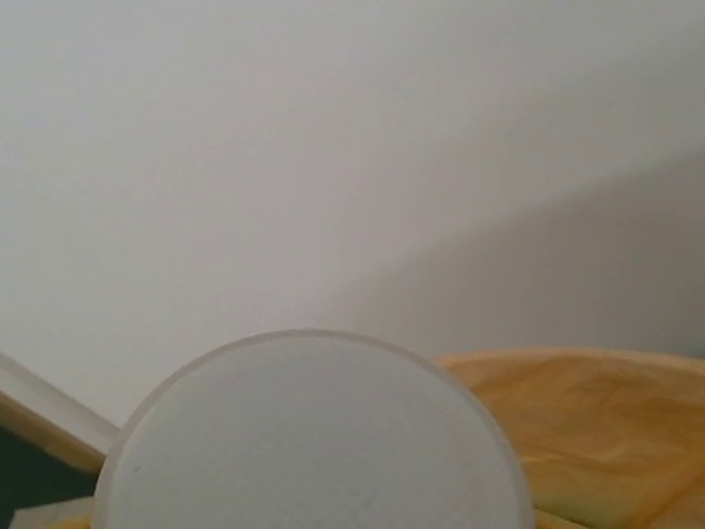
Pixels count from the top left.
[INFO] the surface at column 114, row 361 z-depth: 56.1 cm
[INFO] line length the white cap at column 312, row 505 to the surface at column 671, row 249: 38.5 cm
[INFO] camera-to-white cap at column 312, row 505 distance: 5.8 cm
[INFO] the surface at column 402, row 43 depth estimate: 31.4 cm
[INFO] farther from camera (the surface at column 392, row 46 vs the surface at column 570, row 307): the surface at column 570, row 307
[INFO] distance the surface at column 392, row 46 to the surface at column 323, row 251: 15.0 cm
